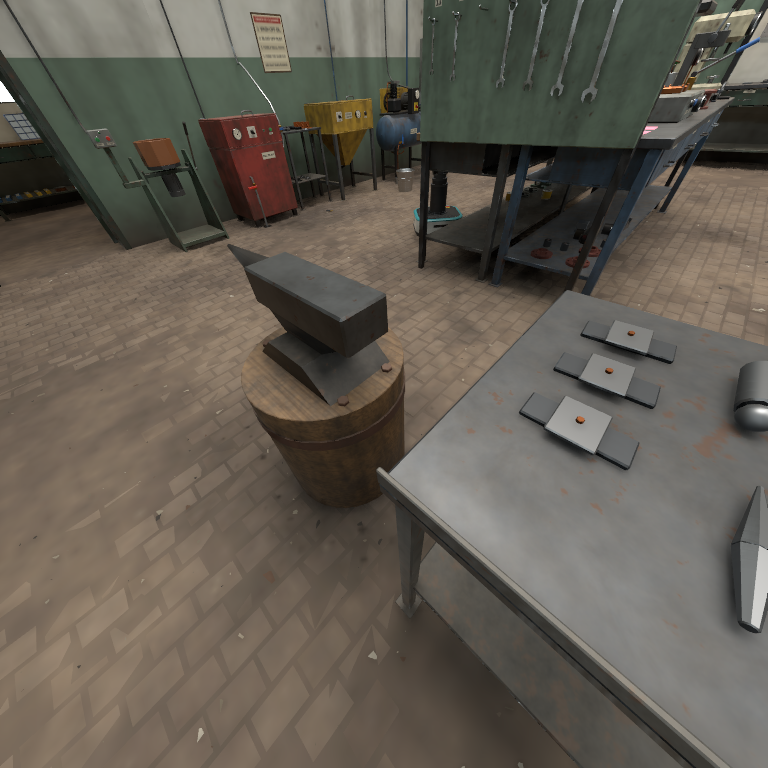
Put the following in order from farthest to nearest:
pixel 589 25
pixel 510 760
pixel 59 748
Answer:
pixel 589 25 > pixel 59 748 > pixel 510 760

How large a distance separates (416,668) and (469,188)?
5.24m

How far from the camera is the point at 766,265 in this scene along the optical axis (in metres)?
2.17

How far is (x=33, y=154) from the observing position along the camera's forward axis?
173.41 inches

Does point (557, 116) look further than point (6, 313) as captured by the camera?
No

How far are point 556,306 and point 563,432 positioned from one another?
284 mm

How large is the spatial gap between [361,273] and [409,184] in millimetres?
2777

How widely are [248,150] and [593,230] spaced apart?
11.441ft

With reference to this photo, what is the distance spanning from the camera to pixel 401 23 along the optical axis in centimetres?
427.6

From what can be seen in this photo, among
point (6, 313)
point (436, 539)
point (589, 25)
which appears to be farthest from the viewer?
point (6, 313)

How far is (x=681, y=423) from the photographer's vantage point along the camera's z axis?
313 mm

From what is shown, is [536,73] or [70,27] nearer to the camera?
[536,73]

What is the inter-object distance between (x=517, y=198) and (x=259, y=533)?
2.25 m

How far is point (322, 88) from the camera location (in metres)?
3.92

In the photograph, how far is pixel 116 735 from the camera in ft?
2.36

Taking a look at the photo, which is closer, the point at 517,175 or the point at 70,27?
the point at 517,175

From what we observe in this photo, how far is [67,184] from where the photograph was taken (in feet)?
17.01

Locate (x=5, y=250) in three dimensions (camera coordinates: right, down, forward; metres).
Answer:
(-4.660, -1.643, 3.504)

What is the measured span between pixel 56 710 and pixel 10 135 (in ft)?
26.27

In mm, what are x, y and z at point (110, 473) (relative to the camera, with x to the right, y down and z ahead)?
(-1198, 392, 1246)

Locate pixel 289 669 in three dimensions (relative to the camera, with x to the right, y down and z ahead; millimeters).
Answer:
(-261, 788, 786)

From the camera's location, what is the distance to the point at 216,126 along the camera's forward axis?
291.7cm

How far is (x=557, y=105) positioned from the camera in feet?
4.42
